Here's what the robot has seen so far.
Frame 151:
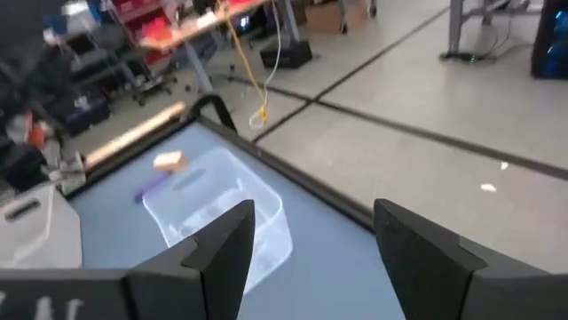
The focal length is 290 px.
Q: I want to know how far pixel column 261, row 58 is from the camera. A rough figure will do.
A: Around 3.2 metres
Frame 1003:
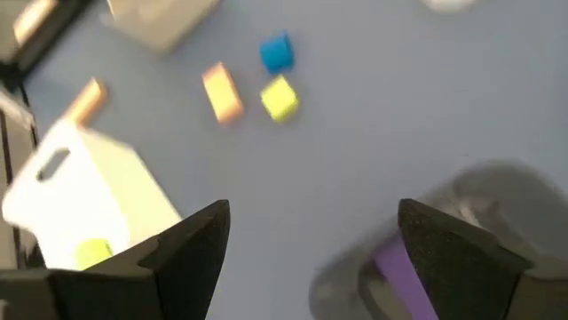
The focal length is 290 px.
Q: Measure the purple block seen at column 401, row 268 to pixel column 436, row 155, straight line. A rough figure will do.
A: Around 0.1 metres
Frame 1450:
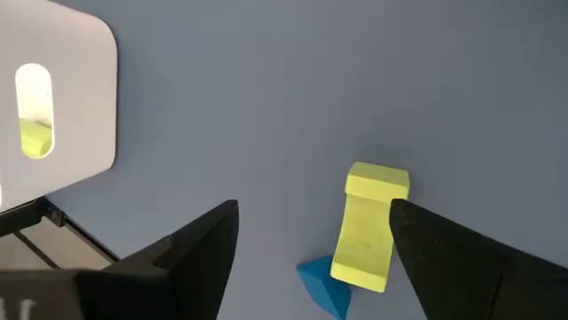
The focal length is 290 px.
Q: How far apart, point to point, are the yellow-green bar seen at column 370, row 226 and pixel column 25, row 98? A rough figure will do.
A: Around 0.3 metres
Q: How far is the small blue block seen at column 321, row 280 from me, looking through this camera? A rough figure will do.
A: Around 0.2 metres
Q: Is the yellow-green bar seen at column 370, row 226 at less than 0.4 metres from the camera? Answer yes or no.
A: Yes
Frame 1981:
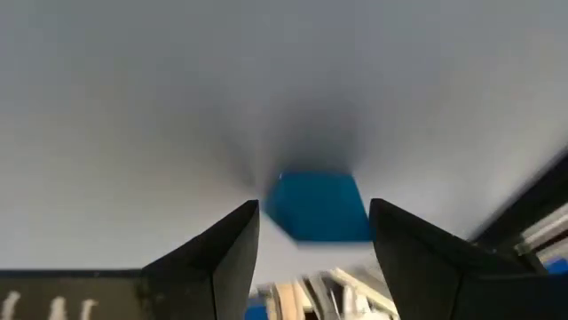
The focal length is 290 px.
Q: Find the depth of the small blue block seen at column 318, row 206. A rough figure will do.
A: Around 0.1 metres
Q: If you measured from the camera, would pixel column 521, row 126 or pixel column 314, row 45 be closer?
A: Pixel column 314, row 45
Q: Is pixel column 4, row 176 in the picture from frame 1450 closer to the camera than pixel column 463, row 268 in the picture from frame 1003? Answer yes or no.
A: No
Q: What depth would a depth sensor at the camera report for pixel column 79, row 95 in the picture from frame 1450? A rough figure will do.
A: Around 0.2 metres
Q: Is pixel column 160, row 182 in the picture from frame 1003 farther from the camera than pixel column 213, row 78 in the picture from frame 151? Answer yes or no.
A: No
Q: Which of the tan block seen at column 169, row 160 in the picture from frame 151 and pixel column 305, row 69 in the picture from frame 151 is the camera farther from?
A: Pixel column 305, row 69 in the picture from frame 151
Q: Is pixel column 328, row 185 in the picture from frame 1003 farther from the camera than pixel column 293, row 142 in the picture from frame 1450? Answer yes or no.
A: Yes
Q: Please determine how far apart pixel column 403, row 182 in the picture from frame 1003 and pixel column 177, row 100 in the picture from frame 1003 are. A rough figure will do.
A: Around 0.3 metres
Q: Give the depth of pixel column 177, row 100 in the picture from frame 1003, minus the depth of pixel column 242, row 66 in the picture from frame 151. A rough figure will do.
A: -3.1 metres
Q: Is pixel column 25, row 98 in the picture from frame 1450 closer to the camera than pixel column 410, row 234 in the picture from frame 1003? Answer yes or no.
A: No
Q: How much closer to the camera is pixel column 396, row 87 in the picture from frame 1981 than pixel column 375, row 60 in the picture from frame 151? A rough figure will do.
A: 2.5 metres
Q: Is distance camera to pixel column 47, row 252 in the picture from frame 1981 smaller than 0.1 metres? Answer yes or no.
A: No
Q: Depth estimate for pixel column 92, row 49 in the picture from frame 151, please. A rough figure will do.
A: Around 3.3 metres
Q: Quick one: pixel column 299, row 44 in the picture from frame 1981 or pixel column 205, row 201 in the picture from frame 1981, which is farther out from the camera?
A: Pixel column 205, row 201 in the picture from frame 1981
